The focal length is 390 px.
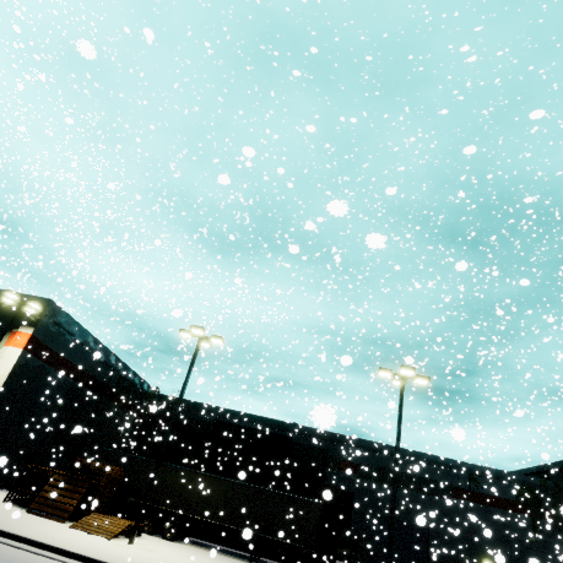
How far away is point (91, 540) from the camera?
1504 cm

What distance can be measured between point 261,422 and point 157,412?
11636 mm

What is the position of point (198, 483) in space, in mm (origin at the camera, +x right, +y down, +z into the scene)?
(-5438, 13236, 24935)

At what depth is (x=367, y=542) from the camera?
117ft

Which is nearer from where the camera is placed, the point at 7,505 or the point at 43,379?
the point at 7,505

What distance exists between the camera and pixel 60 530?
15368 mm

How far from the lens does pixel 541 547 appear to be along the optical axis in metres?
34.9

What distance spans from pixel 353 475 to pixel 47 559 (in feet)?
106

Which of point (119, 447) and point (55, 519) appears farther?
point (119, 447)

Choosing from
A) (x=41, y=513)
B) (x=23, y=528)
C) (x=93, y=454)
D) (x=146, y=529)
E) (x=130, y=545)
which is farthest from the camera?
(x=93, y=454)

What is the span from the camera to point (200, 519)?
2135cm

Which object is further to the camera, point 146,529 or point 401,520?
point 401,520

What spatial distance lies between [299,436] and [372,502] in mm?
9125

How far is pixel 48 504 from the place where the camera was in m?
17.6

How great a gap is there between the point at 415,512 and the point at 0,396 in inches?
1405

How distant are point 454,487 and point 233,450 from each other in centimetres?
2284

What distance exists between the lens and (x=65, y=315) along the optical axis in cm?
2628

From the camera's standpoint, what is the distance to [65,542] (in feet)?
44.1

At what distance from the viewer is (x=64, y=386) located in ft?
90.6

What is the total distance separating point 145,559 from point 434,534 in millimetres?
31734

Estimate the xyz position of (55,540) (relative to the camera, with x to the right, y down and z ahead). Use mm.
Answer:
(-7972, 9186, 13406)

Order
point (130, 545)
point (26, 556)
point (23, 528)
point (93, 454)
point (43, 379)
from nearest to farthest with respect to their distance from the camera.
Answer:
point (26, 556) → point (23, 528) → point (130, 545) → point (43, 379) → point (93, 454)

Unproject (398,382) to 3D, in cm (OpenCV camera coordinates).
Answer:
(598, 529, 2021)
